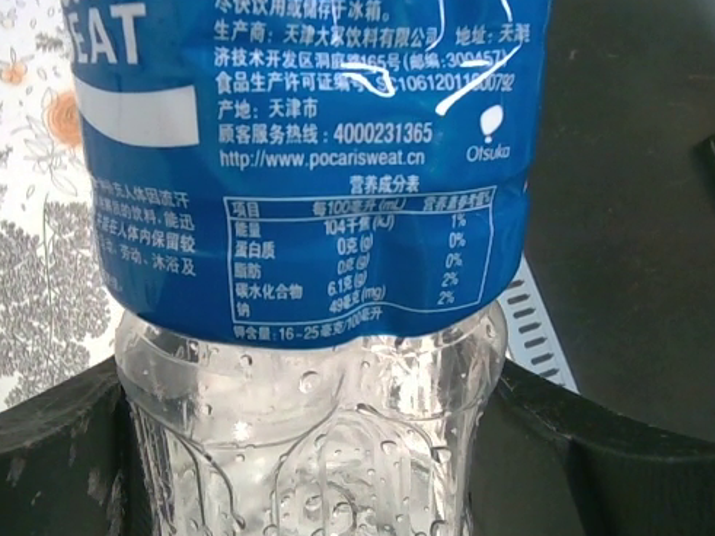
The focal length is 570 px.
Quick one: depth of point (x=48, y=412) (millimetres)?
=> 84 mm
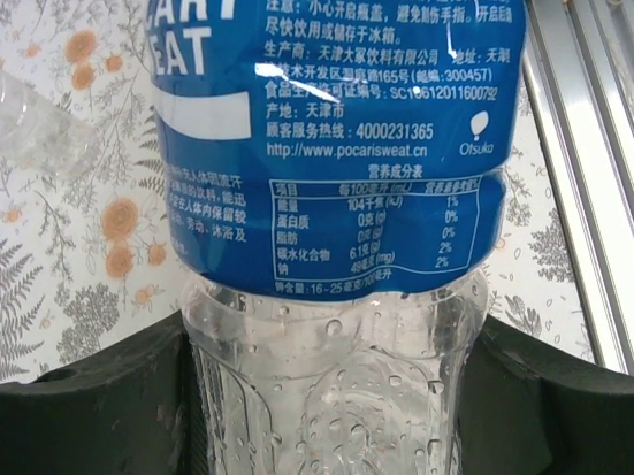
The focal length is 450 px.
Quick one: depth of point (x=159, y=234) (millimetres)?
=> 411 mm
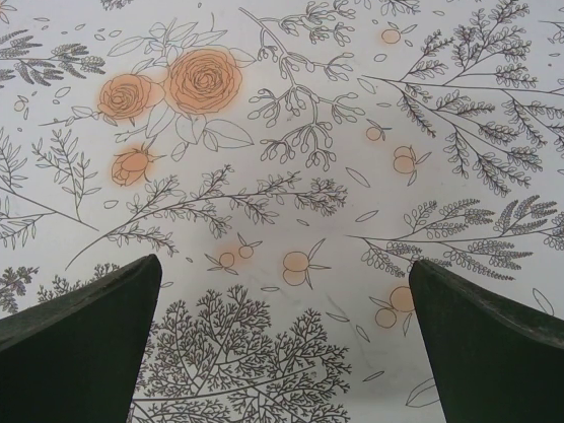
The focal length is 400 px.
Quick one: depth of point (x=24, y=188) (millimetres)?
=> 196 mm
